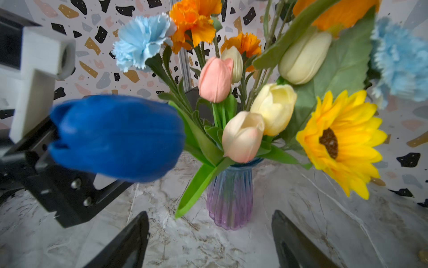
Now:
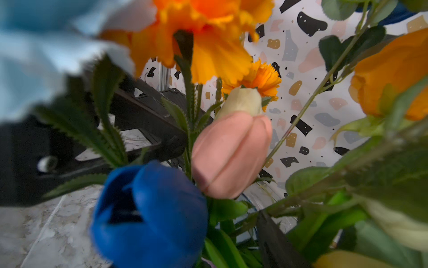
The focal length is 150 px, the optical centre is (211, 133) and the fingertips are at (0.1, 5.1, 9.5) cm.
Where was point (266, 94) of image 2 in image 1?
[253, 54]
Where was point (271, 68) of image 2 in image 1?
[252, 36]
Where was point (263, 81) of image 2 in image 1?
[248, 45]
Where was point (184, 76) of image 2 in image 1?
[192, 47]
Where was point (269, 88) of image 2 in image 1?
[254, 49]
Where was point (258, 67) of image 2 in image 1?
[241, 37]
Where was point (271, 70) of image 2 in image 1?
[252, 37]
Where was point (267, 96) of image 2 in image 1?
[253, 54]
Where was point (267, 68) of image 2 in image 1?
[249, 36]
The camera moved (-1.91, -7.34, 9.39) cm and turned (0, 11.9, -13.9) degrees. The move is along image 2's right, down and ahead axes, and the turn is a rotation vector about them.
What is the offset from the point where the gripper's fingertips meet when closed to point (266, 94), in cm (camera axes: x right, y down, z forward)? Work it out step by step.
Match in image 1: (253, 54)
Lens distortion: small, but non-square pixels can throw off triangulation
Depth: about 17.2 cm
Right of the camera: about 6.3 cm
Down from the camera: about -4.1 cm
From the fingertips = (right, down, depth) - fingertips = (6.3, -4.1, 17.2) - (0.1, 5.1, 9.5) = (6.2, -9.2, 7.7) cm
If I closed now, would that point be between the fingertips? no
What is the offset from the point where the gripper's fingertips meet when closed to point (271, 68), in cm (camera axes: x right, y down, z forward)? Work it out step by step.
Match in image 1: (252, 36)
Lens distortion: small, but non-square pixels can throw off triangulation
Depth: about 16.3 cm
Right of the camera: about 6.6 cm
Down from the camera: about -6.5 cm
From the fingertips = (right, down, depth) - fingertips = (6.6, -6.5, 16.3) - (0.1, 5.1, 9.5) = (6.5, -11.6, 6.8) cm
If I closed now, would that point be between the fingertips? no
